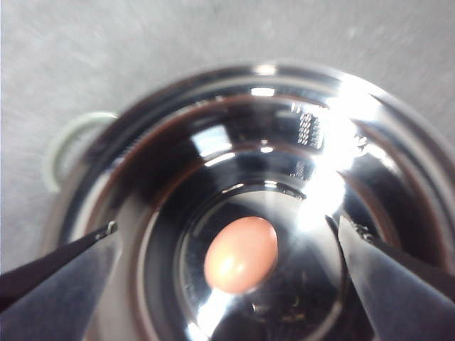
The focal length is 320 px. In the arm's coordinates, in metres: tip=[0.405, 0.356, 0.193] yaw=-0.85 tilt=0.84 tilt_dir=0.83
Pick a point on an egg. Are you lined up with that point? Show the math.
Egg: at (241, 254)
Spot straight below the gripper: (246, 265)
Error right in the picture: about -0.003 m
Error up in the picture: about 0.007 m
Picture right, in the arm's axes = (cos(yaw), sin(yaw)) = (cos(-0.85), sin(-0.85)) = (0.660, -0.751)
Picture up, in the arm's axes = (-sin(yaw), cos(yaw)) = (0.751, 0.660)
Move = error right * picture right + error up * picture up = -0.003 * (0.660, -0.751) + 0.007 * (0.751, 0.660) = (0.003, 0.007) m
Goal = tip + move = (0.405, 0.356) + (0.003, 0.007) = (0.408, 0.363) m
Length of the move = sqrt(0.003^2 + 0.007^2) = 0.008 m
Lined up (within 0.02 m)? 0.008 < 0.02, so yes
